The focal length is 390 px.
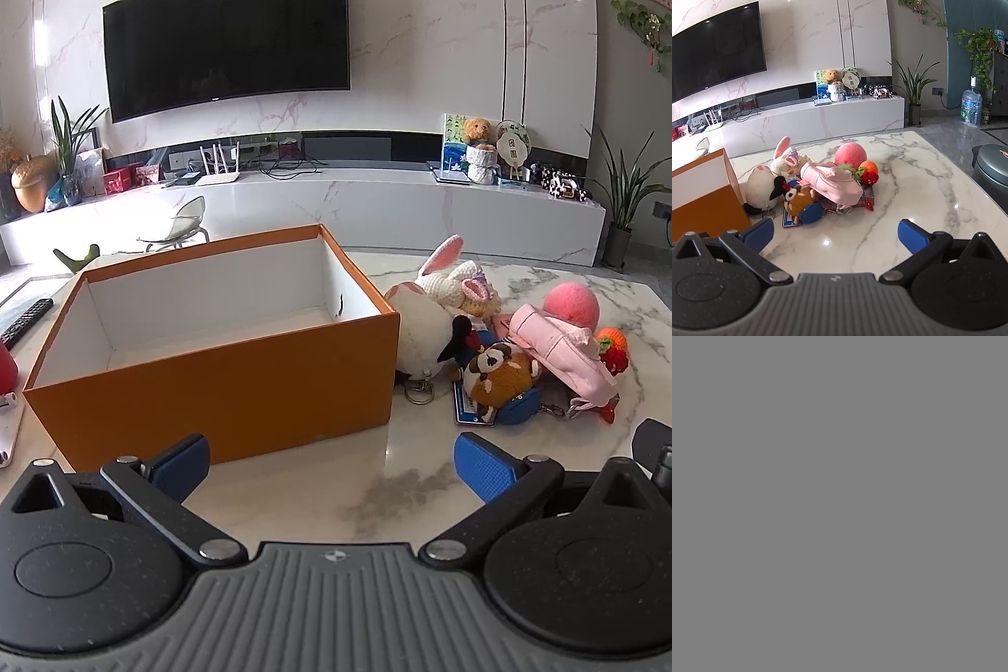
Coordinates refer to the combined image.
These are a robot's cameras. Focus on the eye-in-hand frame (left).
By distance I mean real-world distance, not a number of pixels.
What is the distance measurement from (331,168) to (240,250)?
4.722 ft

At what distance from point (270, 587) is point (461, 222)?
1.66m

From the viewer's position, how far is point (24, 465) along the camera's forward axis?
281mm

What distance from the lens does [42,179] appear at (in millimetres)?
1592

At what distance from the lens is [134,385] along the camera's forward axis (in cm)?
24.1

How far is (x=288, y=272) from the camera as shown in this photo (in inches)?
18.01

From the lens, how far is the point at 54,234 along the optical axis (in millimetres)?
1711

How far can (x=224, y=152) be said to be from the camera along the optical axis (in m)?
1.64

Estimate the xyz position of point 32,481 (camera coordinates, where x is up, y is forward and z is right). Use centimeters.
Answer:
(-3.7, 7.1, -7.8)

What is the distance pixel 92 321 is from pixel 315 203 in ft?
4.29

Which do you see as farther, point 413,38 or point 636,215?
point 636,215

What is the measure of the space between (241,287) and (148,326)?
127 millimetres

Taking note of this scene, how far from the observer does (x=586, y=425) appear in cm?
32.3

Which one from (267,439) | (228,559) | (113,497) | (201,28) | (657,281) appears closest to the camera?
(228,559)

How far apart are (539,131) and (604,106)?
0.44 meters

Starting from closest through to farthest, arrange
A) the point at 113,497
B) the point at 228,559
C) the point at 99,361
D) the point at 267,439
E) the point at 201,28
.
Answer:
the point at 228,559 → the point at 113,497 → the point at 267,439 → the point at 99,361 → the point at 201,28

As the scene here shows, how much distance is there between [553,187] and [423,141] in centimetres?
63.4

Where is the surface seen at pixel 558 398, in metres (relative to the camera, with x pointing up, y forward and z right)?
(-0.065, 0.353, 0.234)

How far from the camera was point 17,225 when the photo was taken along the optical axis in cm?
167.9

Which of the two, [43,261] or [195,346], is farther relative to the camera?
[43,261]

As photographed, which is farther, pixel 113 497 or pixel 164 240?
pixel 164 240

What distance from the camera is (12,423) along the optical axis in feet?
1.05

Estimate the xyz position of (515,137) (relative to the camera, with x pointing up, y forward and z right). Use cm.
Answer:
(89.3, 143.3, 80.2)
